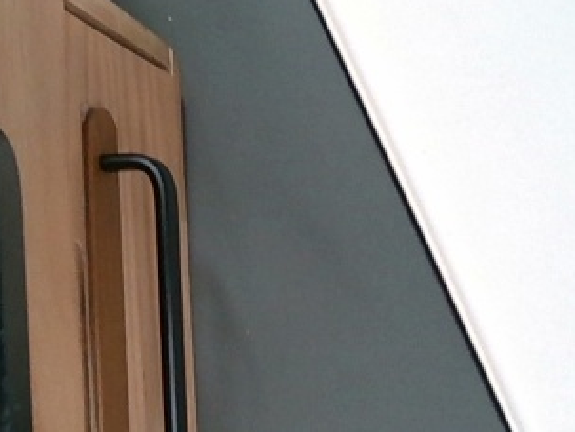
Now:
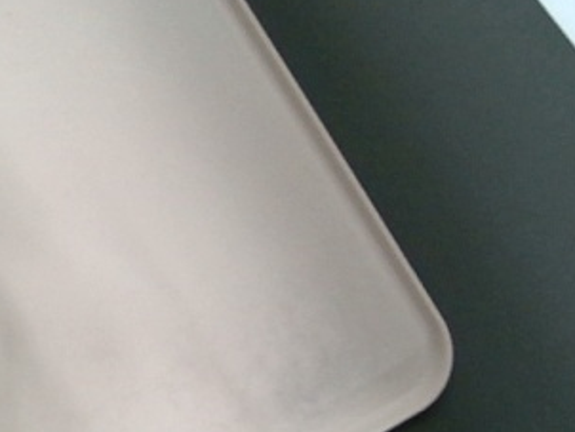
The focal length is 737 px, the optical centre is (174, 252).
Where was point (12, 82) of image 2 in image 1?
out of view
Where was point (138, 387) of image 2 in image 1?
out of view
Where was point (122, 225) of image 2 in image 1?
out of view
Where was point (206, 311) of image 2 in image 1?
out of view
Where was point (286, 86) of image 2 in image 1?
out of view
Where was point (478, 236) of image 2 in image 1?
out of view
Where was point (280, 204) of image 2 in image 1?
out of view
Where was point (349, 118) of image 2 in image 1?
out of view
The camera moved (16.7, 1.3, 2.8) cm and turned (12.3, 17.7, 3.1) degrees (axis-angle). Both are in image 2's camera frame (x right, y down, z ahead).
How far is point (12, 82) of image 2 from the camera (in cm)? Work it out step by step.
In image 1: out of view, so can't triangulate
Depth by eye ≈ 42.2 cm
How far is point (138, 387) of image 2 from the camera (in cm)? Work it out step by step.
In image 1: out of view, so can't triangulate
Depth by eye ≈ 39.1 cm
